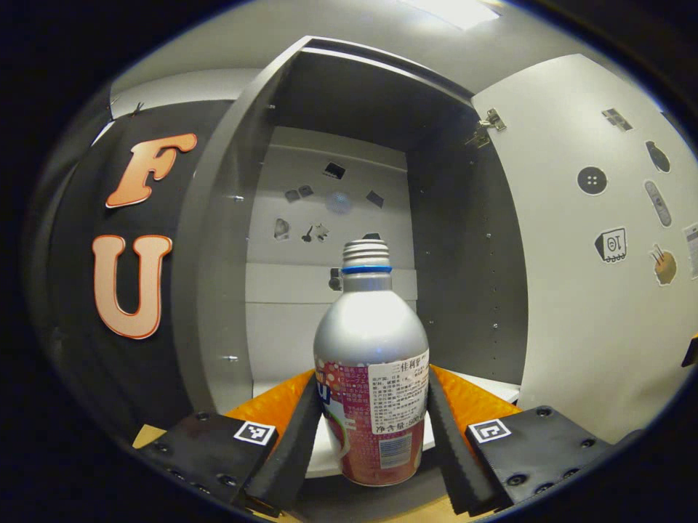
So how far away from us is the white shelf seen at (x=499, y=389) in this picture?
The white shelf seen at (x=499, y=389) sits about 9.6 inches away.
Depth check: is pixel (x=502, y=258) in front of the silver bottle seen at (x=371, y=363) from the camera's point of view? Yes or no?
No
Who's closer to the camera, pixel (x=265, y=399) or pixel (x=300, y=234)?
Going with pixel (x=265, y=399).
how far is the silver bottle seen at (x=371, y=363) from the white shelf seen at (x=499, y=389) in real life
Somewhere around 12.0 inches.
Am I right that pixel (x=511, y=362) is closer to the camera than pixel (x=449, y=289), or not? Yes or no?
Yes
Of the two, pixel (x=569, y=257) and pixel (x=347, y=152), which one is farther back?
Pixel (x=347, y=152) sits farther back.
